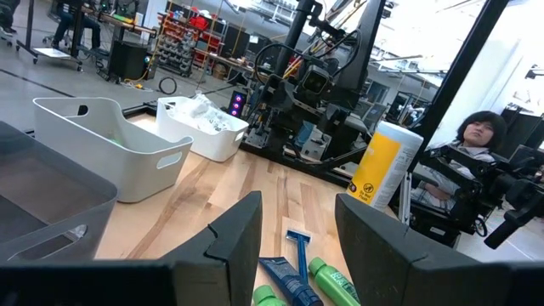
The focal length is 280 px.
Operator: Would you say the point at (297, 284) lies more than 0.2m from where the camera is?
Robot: yes
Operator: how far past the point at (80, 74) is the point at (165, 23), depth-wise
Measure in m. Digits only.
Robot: 0.58
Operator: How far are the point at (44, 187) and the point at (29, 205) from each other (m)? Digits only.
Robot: 0.04
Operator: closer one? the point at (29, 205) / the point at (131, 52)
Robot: point at (29, 205)
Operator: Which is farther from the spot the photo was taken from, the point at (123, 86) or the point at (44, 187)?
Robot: point at (123, 86)
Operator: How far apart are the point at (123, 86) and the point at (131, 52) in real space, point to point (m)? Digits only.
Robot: 0.44
